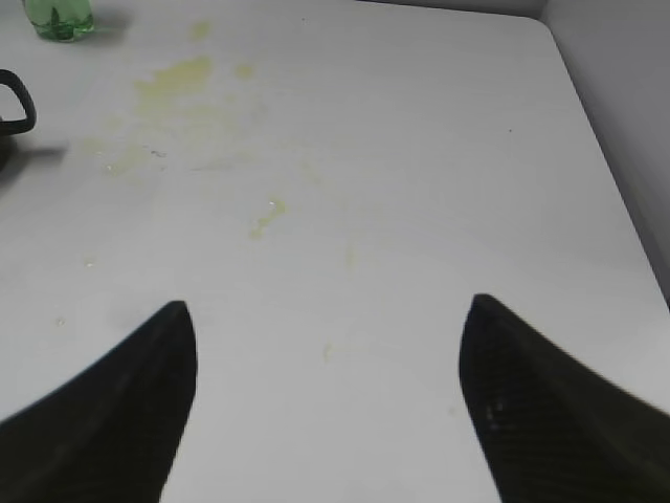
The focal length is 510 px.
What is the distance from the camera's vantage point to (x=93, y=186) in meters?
0.404

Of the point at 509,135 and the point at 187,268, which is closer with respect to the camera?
the point at 187,268

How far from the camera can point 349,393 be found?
31.9 cm

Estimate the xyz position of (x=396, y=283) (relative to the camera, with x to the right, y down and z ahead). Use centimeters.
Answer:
(4.3, 3.7, 37.2)

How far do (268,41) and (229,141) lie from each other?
0.541 feet

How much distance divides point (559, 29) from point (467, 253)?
36.1cm

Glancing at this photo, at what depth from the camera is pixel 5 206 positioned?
1.263 feet

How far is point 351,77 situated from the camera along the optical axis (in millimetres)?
524

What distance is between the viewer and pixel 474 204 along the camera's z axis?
0.426 meters

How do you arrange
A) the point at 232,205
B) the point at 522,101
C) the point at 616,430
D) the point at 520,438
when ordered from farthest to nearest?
the point at 522,101 → the point at 232,205 → the point at 520,438 → the point at 616,430

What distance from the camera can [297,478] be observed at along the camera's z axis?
0.288 meters

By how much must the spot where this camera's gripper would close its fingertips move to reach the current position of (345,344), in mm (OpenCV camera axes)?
(7, 49, 218)

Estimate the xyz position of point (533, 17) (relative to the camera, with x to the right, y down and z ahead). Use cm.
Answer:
(24.2, -26.6, 64.0)

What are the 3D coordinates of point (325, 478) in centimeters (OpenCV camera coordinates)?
(-0.7, 13.7, 28.9)

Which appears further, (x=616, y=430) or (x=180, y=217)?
(x=180, y=217)

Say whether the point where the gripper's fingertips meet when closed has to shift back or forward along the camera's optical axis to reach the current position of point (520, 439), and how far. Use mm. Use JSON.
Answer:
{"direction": "back", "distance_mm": 28}

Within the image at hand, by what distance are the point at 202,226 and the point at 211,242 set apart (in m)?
0.017

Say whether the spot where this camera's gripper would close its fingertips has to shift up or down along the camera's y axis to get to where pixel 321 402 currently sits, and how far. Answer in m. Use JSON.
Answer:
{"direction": "down", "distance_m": 0.079}

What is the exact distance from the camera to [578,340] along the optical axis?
356 mm

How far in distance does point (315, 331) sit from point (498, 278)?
0.472 ft

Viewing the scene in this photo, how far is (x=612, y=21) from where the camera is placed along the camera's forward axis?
50.5cm

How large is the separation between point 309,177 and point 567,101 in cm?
28.8

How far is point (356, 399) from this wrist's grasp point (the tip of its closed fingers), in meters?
0.212

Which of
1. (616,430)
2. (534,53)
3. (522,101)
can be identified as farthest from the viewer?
(534,53)

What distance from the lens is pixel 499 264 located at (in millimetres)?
391

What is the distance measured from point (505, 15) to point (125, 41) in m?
0.437
